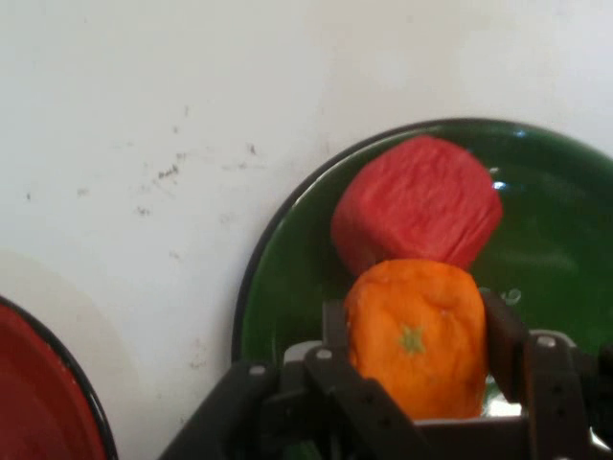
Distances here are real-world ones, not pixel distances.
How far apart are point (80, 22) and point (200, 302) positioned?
0.667 feet

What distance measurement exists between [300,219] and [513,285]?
11.3 centimetres

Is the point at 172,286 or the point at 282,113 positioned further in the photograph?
the point at 282,113

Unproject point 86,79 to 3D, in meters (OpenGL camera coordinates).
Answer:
(-0.134, 0.091, -0.355)

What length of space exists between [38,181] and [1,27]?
11.8 centimetres

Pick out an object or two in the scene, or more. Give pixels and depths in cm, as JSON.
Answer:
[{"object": "orange toy fruit", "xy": [415, 334], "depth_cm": 16.5}]

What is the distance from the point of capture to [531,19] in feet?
1.178

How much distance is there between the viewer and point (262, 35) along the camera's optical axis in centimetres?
36.2

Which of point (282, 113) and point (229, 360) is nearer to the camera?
point (229, 360)

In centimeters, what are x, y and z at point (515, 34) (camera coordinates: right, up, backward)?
(12.7, 11.9, -35.6)

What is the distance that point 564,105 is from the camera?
33.6 centimetres

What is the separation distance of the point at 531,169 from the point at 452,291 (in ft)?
0.516

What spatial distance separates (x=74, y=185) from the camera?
328 mm

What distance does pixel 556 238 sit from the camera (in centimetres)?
30.1

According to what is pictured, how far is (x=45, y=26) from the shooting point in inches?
14.58

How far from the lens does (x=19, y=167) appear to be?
33.4 centimetres

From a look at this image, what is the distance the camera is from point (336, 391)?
0.112m

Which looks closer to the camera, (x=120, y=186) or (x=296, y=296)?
(x=296, y=296)
